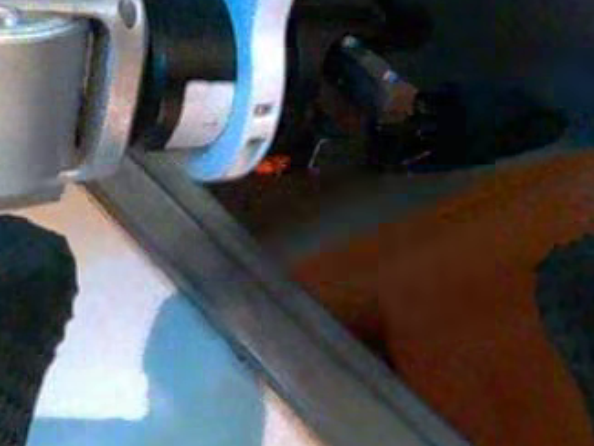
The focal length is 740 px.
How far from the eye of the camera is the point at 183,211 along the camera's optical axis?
0.24 metres

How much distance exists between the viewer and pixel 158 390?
189 millimetres

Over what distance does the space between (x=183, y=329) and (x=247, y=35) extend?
0.08 metres

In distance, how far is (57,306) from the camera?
0.312ft

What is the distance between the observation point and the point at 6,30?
0.14 m

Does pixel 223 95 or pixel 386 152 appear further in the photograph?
pixel 386 152

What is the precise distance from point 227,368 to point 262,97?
0.234 feet

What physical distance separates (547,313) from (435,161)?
12.1 cm

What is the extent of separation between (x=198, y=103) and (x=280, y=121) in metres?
0.03

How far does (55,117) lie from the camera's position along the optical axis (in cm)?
16.2

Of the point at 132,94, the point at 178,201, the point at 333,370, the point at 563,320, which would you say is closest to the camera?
the point at 563,320

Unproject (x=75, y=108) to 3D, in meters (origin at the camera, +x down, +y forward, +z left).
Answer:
(-0.027, 0.166, 0.051)

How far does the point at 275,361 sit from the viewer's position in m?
0.19

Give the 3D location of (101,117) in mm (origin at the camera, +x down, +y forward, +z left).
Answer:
(-24, 166, 45)

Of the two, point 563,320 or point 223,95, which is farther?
point 223,95

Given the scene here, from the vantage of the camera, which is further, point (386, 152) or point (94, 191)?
point (94, 191)

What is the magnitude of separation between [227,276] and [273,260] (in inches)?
0.61

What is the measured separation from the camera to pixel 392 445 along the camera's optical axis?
17.7cm

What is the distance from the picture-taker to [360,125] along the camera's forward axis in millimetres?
203

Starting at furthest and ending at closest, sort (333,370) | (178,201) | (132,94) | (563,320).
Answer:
(178,201) > (333,370) > (132,94) > (563,320)

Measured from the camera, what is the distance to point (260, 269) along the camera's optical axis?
21.9 cm

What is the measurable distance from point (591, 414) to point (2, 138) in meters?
0.12

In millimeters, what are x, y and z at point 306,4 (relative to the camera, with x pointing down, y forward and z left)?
(-57, 189, -2)
